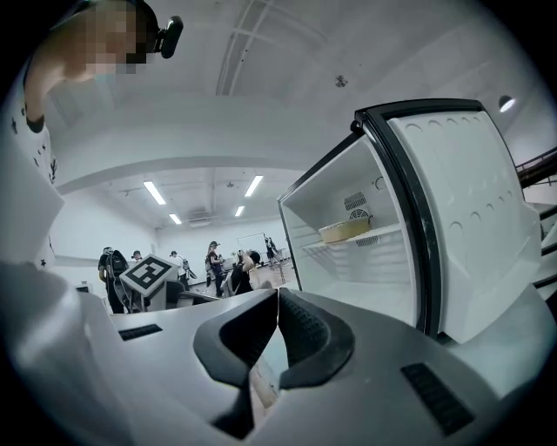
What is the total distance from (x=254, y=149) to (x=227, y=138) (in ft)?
1.199

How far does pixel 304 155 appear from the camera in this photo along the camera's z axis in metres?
1.922

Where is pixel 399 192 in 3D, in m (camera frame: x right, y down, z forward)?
(0.179, -0.045, 0.154)

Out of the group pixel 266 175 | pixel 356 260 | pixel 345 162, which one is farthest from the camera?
pixel 266 175

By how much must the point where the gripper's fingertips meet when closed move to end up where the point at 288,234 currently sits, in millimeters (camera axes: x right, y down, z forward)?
(38, -9, 395)

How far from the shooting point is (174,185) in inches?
107.06

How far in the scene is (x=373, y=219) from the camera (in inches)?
15.68

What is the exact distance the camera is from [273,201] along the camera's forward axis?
4.700 metres

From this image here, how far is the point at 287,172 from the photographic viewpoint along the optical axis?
346.7 centimetres

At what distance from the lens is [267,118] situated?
1.738 metres

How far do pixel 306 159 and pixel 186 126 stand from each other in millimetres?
1727

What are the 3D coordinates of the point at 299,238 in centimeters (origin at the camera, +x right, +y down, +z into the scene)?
(7.7, 6.0, 51.4)

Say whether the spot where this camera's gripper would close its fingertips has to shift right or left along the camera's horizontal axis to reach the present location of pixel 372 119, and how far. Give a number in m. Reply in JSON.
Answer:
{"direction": "right", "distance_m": 0.158}

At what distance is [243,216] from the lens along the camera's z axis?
15.908ft

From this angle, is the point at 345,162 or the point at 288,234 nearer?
the point at 345,162

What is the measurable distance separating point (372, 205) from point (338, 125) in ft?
10.166

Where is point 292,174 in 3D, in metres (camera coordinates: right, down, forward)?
(0.353, -1.380, 3.591)

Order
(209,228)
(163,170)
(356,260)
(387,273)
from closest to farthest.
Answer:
1. (387,273)
2. (356,260)
3. (163,170)
4. (209,228)

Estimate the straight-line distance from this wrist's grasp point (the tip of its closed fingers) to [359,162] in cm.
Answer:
35.8

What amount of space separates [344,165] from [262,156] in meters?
1.488

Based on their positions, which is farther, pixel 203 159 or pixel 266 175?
pixel 266 175

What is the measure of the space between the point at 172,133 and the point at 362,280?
2.083 metres

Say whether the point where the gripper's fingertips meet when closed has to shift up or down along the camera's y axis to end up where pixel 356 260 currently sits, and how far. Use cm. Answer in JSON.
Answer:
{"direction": "down", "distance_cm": 9.8}

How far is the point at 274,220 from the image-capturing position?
4.927 m

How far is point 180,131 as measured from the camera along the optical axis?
3.668 feet

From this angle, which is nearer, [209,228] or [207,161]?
[207,161]

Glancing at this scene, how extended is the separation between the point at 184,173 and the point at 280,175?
2447mm
